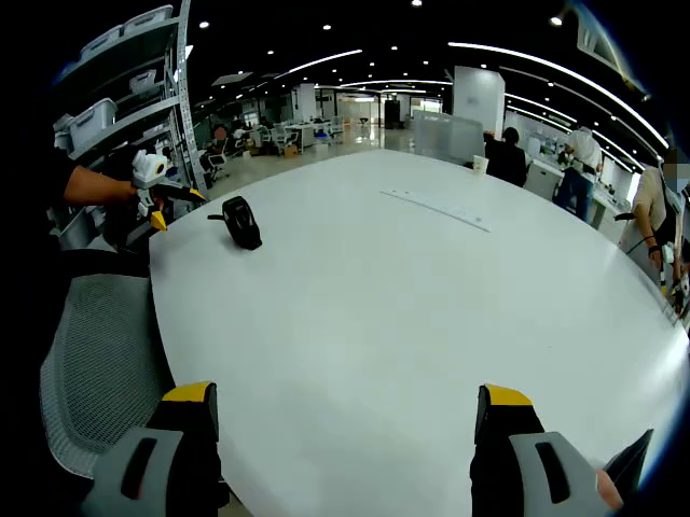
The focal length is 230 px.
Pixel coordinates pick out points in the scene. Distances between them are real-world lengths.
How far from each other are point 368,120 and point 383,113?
0.467m

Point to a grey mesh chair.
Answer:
(102, 357)

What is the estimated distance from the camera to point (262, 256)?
364 millimetres

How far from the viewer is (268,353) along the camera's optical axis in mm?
233

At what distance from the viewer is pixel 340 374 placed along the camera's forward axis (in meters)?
0.214

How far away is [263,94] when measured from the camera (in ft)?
14.995

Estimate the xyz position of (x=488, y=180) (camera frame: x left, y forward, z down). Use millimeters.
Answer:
(-506, 659, -339)

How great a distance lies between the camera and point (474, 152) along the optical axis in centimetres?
104.3

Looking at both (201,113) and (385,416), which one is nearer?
(385,416)

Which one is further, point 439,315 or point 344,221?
point 344,221

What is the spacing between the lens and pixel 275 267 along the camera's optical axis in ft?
1.125

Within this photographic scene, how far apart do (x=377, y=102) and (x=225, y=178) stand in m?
4.539

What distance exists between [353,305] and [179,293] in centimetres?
29.5

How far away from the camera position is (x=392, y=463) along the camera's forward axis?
144 mm

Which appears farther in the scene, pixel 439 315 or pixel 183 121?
pixel 183 121

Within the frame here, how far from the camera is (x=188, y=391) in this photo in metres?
0.080

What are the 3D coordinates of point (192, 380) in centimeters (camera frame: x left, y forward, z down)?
(18.2, 20.0, 12.5)

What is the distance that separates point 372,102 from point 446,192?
6309 mm
